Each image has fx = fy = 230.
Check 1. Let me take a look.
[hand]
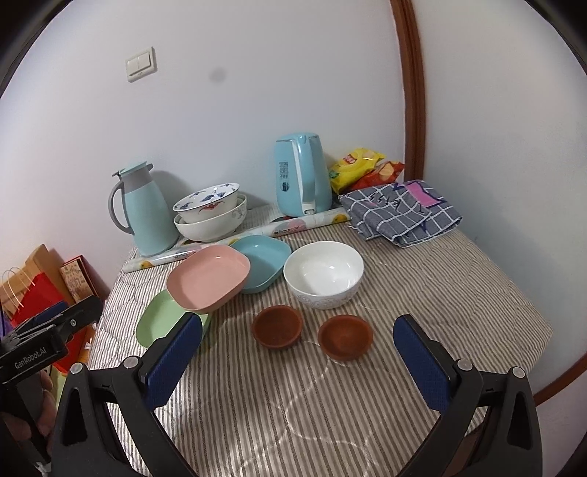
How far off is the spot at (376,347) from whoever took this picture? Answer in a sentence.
It's about 11.1in away.
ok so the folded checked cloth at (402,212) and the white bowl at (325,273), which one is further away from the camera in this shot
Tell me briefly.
the folded checked cloth
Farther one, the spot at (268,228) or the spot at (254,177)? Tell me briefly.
The spot at (254,177).
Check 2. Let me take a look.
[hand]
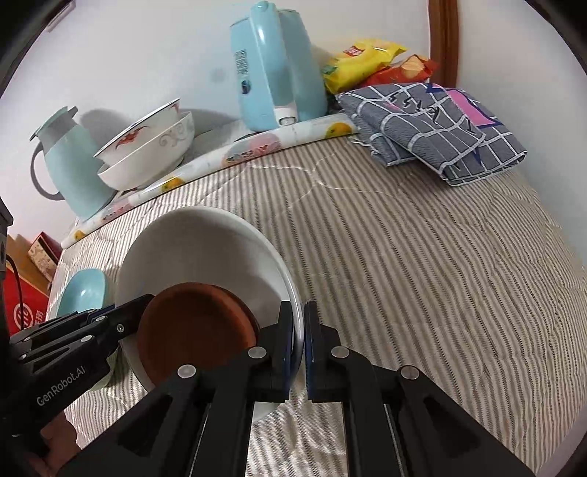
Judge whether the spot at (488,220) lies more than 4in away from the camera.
Yes
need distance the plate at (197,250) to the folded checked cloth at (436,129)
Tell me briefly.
Best guess: 11.5in.
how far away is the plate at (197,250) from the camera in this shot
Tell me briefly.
Roughly 5.5in from the viewpoint.
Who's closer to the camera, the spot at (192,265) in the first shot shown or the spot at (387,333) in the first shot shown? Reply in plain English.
Going with the spot at (387,333) in the first shot shown.
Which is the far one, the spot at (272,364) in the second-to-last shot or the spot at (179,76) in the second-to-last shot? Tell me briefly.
The spot at (179,76) in the second-to-last shot.
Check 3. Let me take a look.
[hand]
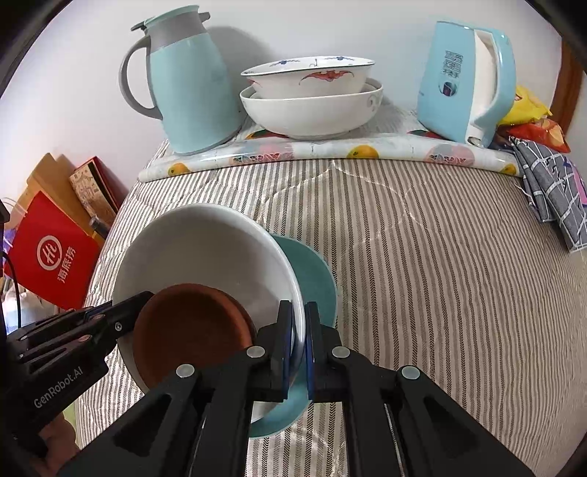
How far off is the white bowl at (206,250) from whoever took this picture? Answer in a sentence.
It's roughly 5.4in from the lens.
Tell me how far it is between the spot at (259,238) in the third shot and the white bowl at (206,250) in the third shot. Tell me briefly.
1.9in
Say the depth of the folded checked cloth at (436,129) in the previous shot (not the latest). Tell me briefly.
Approximately 8.3in.
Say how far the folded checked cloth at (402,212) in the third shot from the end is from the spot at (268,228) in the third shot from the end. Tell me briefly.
12.3in
